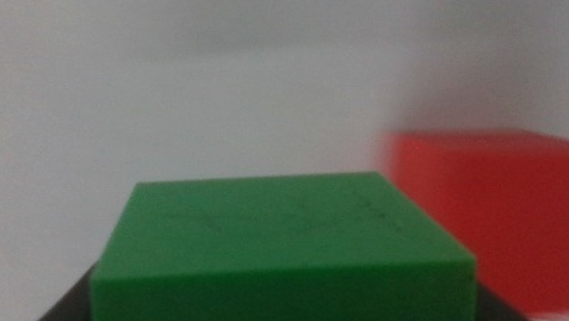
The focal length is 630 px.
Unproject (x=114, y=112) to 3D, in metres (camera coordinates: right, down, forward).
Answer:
(-0.054, -0.015, 0.201)

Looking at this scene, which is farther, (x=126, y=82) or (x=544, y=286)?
(x=126, y=82)

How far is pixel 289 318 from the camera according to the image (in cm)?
9.1

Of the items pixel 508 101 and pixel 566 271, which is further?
pixel 508 101

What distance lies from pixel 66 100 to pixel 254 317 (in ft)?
0.431

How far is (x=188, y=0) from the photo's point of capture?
0.199m

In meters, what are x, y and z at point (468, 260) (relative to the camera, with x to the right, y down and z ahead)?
(0.028, 0.015, 0.097)

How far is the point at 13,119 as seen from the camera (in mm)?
195

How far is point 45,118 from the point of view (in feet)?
0.646

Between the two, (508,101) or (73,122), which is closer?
(73,122)

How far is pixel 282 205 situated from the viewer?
0.131 meters

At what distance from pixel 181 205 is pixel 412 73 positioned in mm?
113

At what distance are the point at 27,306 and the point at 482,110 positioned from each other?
16.7 centimetres

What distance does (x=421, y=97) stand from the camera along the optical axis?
0.217 meters

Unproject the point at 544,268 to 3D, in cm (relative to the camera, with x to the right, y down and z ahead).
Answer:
(6.9, 2.8, 17.2)

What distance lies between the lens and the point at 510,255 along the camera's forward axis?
0.170 m

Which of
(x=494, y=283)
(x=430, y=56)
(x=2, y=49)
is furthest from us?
(x=430, y=56)

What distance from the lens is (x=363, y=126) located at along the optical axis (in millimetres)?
216

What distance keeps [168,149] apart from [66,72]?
4.0 cm

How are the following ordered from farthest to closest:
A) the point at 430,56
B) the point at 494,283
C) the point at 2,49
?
the point at 430,56 > the point at 2,49 > the point at 494,283

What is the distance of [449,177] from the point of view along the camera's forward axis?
0.544 feet

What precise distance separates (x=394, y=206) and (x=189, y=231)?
0.138 feet

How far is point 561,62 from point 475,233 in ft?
0.296
